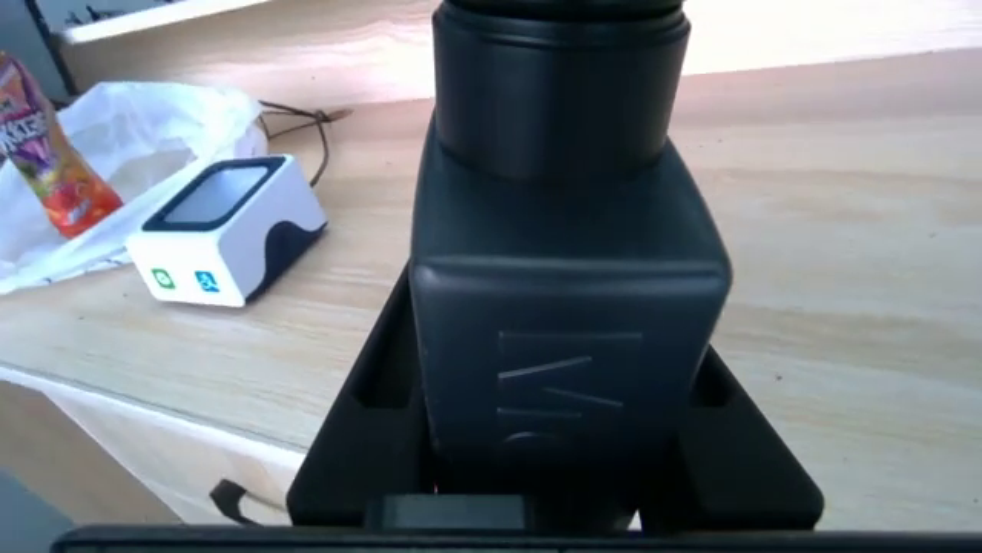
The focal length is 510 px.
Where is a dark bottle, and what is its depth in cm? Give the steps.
Position in the image: (571, 277)
Opposite edges: (413, 238), (718, 238)
Span in the image = 718 − 413 = 305 px
Physical span ≈ 3.6 cm
Distance from the camera = focal length × physical span / span in the image = 510 × 3.6 / 305 = 6.0 cm
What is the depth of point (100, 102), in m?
0.589
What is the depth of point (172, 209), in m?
0.385
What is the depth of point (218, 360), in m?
0.323
